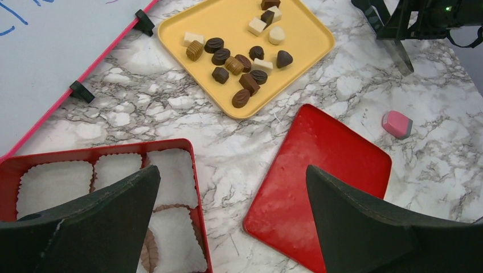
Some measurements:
### Does the red box at (15, 166) appear somewhere other than right of the photo's centre?
yes

### With 12 o'clock as straight ahead, which is closer to the direction of the small pink cube at (396, 122) for a viewer at the camera looking where it looks: 9 o'clock or 3 o'clock?
3 o'clock

